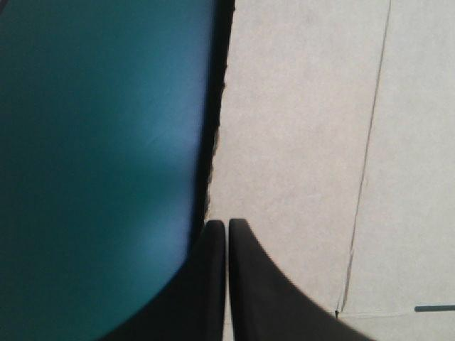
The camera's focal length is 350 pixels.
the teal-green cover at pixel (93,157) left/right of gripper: Left
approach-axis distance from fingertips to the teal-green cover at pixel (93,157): 2 inches
